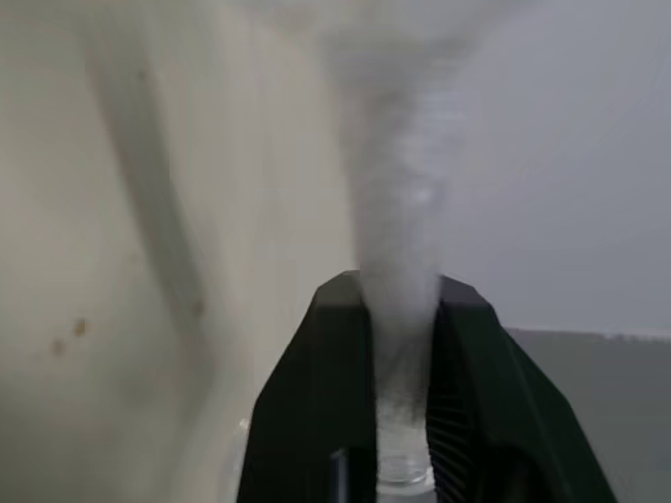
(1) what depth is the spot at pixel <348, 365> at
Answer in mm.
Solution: 67 millimeters
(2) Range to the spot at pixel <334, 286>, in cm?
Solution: 8 centimeters
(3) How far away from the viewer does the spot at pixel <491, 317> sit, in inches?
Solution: 3 inches
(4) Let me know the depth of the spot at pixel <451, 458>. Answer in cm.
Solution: 7 centimeters
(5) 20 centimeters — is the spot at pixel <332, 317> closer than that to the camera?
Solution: yes
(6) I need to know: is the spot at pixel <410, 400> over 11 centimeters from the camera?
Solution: no
